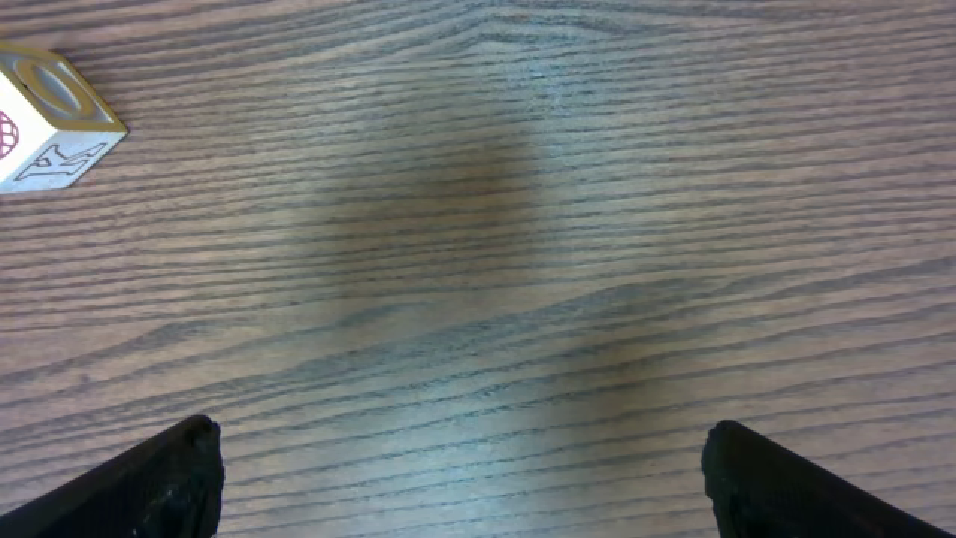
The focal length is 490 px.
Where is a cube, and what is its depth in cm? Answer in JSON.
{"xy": [61, 127], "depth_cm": 13.1}
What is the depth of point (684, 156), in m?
0.154
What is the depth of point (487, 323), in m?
0.168
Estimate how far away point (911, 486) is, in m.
0.180
